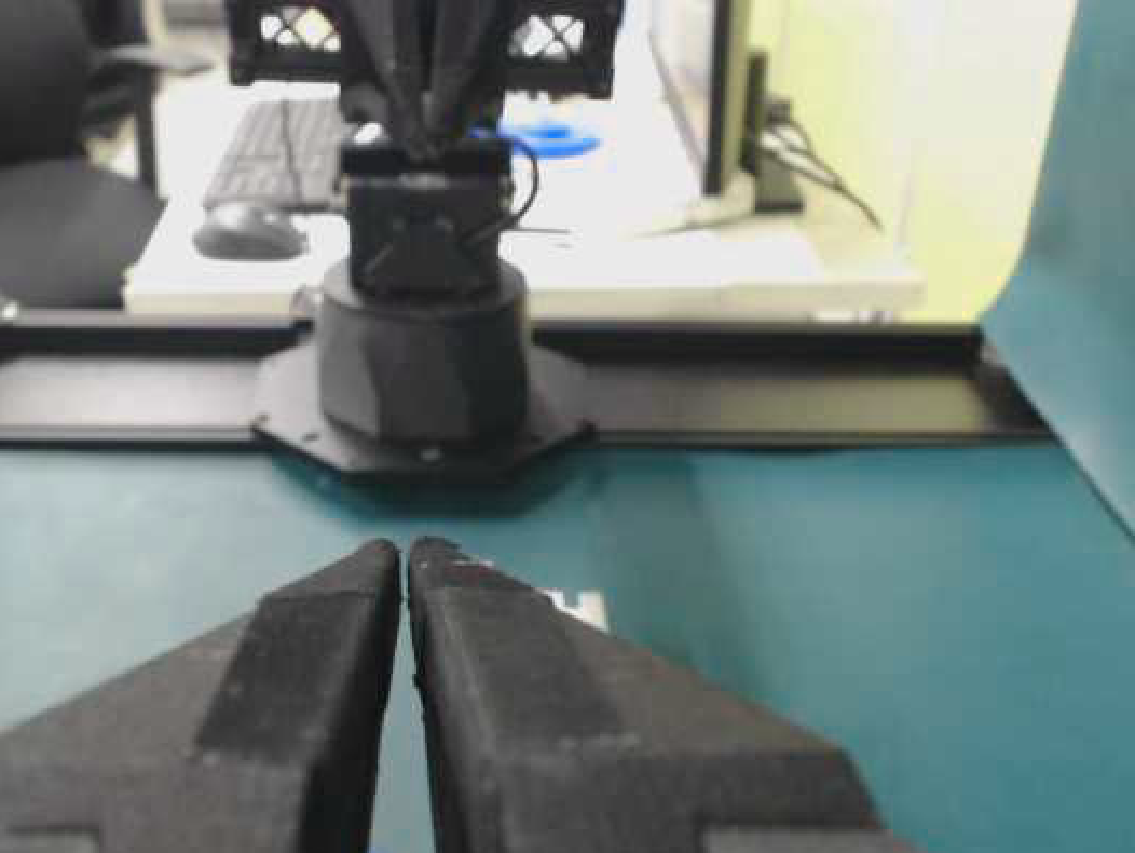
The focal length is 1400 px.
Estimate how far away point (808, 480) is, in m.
0.694
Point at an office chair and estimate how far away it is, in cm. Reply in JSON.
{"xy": [57, 221], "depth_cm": 174.2}
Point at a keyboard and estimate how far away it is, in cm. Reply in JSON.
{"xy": [283, 152], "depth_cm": 125.4}
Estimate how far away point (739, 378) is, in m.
0.787
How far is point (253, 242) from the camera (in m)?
1.036
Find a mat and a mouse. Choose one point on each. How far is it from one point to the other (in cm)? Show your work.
Mat: pixel (792, 603), depth ≈ 59.6 cm
Mouse: pixel (251, 227), depth ≈ 103.8 cm
Gap in the image plane ≈ 38.6 cm
Depth gap = 103.8 − 59.6 = 44.2 cm
Total distance = √(gap in the image plane² + depth gap²) = √(38.6² + 44.2²) = 58.7 cm
